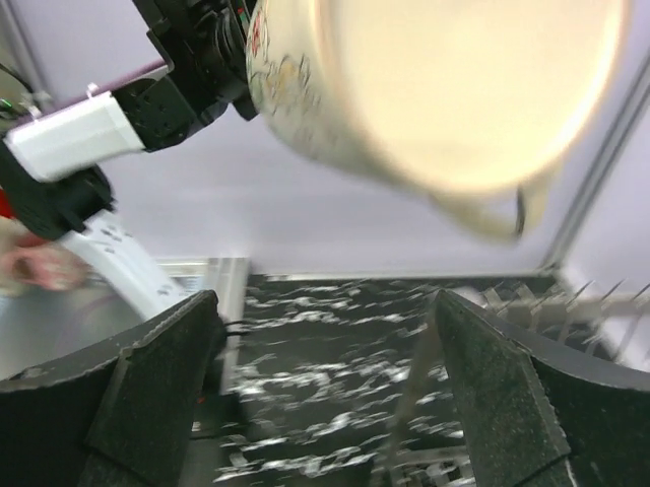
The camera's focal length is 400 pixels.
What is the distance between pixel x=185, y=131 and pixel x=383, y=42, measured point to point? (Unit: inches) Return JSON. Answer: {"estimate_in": 10.1}
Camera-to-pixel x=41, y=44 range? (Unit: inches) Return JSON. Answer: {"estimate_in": 23.5}
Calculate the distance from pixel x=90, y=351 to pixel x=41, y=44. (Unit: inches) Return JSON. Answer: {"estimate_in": 28.3}
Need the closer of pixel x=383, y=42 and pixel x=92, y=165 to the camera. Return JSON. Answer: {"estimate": "pixel x=383, y=42"}
